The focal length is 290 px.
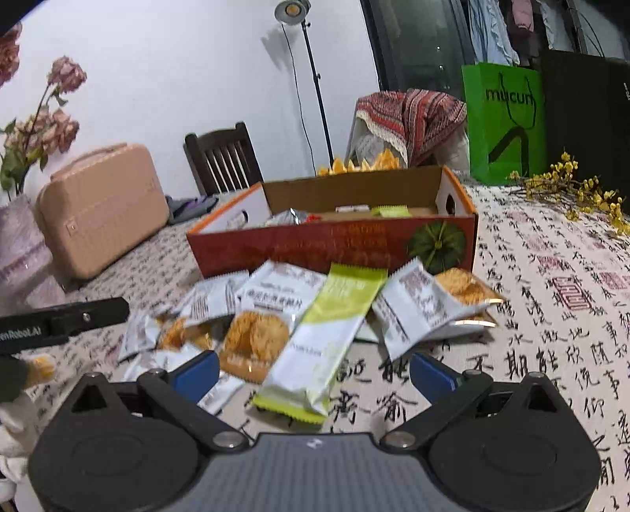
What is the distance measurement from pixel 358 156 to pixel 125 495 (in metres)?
1.299

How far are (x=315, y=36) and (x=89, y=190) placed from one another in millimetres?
1695

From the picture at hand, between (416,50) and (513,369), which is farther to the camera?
(416,50)

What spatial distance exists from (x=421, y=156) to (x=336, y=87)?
912mm

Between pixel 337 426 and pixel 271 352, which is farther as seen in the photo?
pixel 271 352

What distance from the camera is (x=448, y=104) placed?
3.122 feet

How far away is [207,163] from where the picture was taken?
3.155 ft

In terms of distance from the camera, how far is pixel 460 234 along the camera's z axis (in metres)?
0.245

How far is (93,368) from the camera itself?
256 millimetres

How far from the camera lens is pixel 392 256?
11.02 inches

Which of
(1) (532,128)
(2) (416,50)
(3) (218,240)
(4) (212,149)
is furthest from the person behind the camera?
(2) (416,50)

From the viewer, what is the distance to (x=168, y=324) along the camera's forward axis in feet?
0.968

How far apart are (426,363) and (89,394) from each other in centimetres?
12.3

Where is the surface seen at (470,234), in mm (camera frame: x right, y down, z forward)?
(143, -46, 242)

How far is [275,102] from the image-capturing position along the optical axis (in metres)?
1.531

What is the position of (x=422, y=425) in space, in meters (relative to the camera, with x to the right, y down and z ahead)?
(0.025, 0.034, 0.060)

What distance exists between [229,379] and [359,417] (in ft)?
0.349

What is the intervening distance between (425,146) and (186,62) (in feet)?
3.376

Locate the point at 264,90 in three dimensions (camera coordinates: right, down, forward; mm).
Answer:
(-301, -1112, 1402)

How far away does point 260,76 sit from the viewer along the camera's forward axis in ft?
4.411

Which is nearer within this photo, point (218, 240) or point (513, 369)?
point (513, 369)

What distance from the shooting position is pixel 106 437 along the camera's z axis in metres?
0.046

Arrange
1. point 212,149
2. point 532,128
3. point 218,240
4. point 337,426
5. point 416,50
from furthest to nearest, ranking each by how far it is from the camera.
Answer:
point 416,50 → point 212,149 → point 532,128 → point 218,240 → point 337,426
